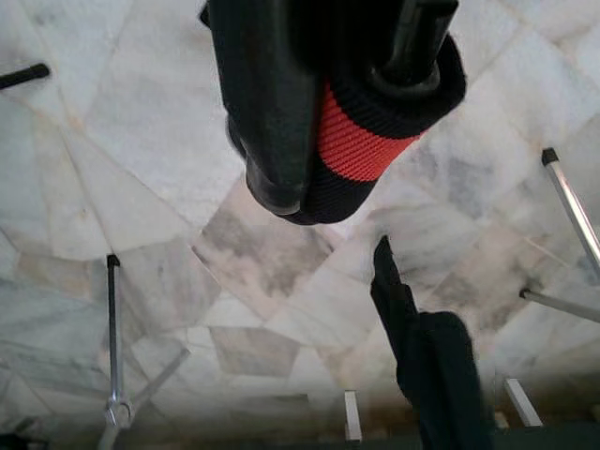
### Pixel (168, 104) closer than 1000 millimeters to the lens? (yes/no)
yes

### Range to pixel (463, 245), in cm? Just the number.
90.4

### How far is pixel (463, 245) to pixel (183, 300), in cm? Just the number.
70.1

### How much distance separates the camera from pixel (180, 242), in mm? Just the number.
881

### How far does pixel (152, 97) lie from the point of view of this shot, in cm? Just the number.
82.4

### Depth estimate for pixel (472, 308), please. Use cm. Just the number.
100.1

